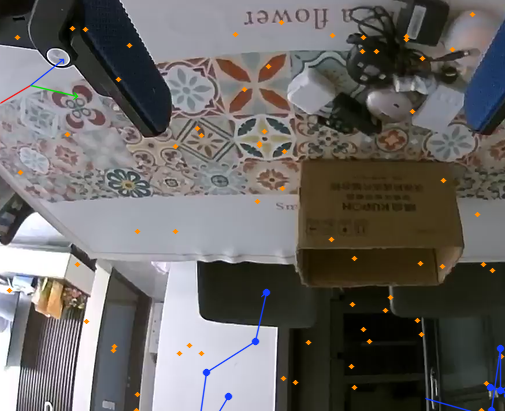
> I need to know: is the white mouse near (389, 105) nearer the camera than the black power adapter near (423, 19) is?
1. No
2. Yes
1
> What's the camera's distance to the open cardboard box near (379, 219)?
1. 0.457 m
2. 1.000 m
1
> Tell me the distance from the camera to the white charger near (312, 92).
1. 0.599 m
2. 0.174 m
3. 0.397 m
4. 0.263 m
3
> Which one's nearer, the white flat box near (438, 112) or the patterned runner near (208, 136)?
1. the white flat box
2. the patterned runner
1
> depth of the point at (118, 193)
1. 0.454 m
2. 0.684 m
2
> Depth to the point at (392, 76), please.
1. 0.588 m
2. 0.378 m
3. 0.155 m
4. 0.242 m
2
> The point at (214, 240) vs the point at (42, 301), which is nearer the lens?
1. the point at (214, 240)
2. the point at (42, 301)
1
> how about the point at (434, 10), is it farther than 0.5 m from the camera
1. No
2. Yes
1
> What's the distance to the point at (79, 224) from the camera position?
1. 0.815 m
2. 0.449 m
1
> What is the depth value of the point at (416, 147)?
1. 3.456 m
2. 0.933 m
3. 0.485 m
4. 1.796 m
3
